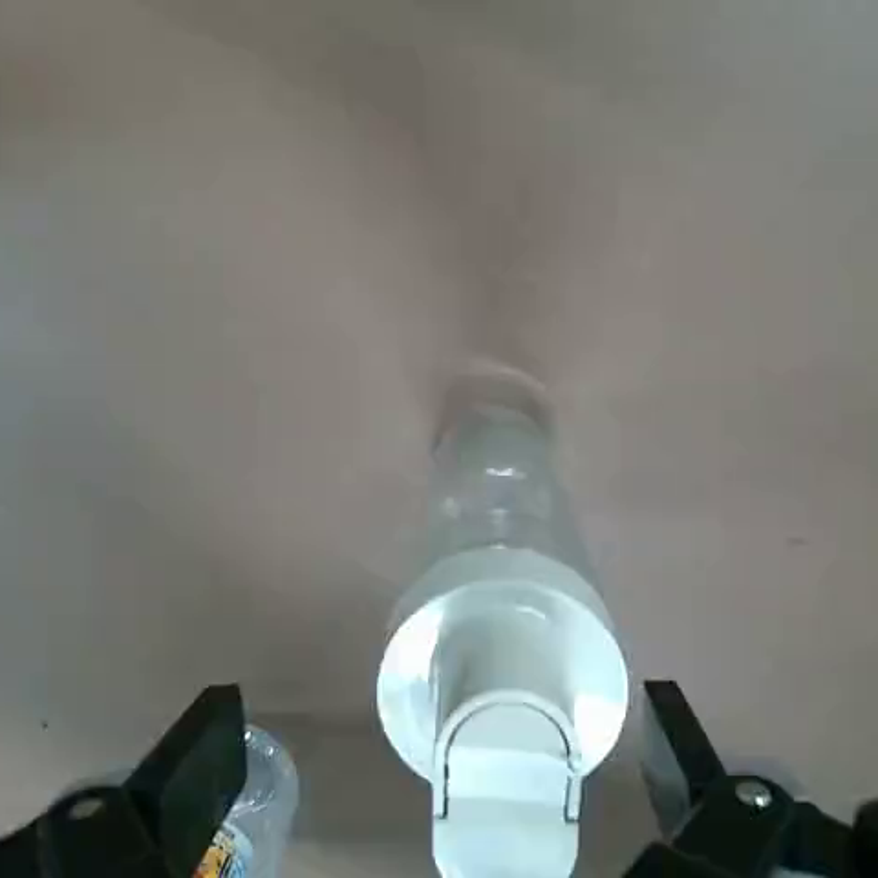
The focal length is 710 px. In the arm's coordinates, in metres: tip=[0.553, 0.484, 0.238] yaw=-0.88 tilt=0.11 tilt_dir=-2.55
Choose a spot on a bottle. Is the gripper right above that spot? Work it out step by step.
Bottle: at (249, 842)
Where the gripper would land: (450, 690)
Error right in the image ≈ -0.130 m
Error up in the image ≈ -0.212 m
Image right, in the arm's axes = (cos(yaw), sin(yaw)) = (cos(-0.88), sin(-0.88)) = (0.637, -0.771)
Image up, in the arm's axes = (-sin(yaw), cos(yaw)) = (0.771, 0.637)
Move = error right * image right + error up * image up = -0.130 * (0.637, -0.771) + (-0.212) * (0.771, 0.637) = (-0.246, -0.035) m
New position = tip + move = (0.553, 0.484) + (-0.246, -0.035) = (0.307, 0.449) m
Distance to move = sqrt((-0.246)^2 + (-0.035)^2) = 0.248 m
Lined up (within 0.02 m)? 0.248 >= 0.02, so no
